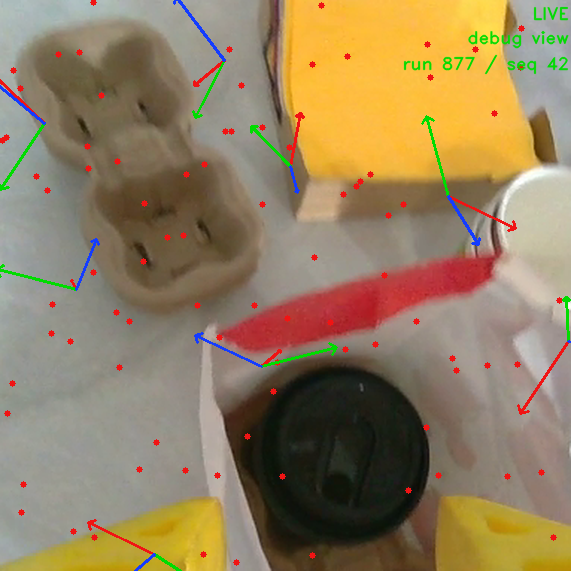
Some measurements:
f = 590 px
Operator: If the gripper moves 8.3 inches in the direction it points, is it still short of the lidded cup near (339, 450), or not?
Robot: No
